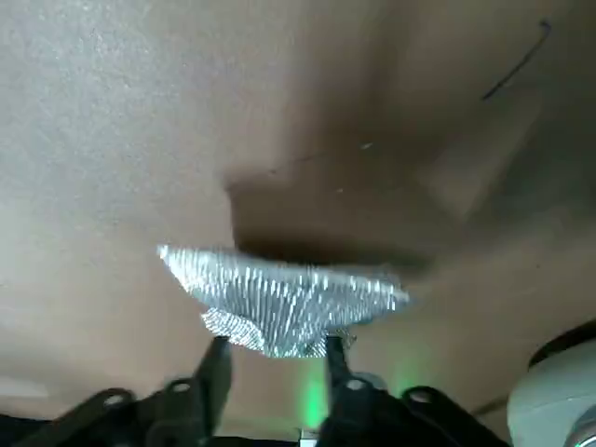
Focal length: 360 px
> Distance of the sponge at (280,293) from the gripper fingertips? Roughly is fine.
5 centimetres
